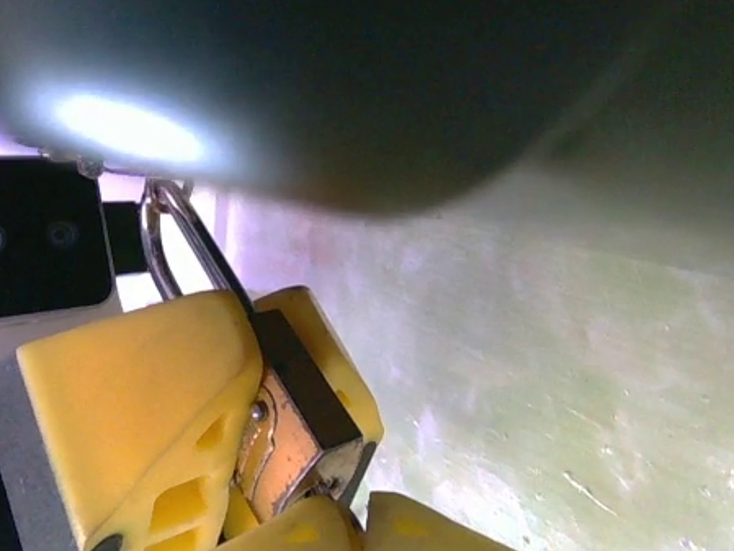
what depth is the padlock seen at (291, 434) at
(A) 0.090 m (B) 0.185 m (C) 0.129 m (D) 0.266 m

A

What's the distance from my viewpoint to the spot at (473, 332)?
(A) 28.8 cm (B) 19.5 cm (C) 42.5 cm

B

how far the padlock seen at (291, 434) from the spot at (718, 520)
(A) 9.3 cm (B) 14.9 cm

A

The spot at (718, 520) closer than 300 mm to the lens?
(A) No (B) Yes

B

